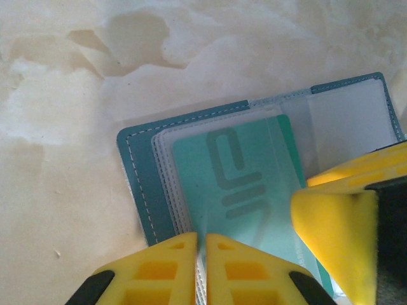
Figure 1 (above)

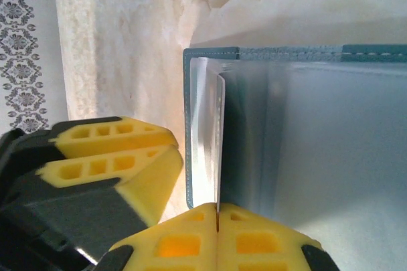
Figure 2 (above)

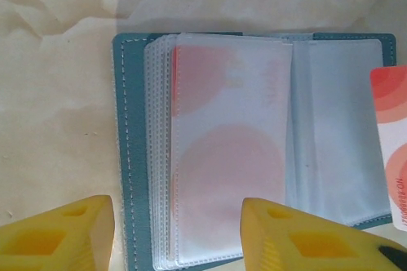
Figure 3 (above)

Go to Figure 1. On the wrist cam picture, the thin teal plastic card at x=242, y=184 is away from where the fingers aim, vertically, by 16 millimeters up.
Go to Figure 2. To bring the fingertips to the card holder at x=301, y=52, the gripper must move 31 millimeters right, 52 millimeters up and 28 millimeters forward.
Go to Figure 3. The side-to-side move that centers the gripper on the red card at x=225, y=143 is 20 millimeters right.
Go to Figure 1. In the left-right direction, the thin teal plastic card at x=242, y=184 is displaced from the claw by 16 millimeters right.
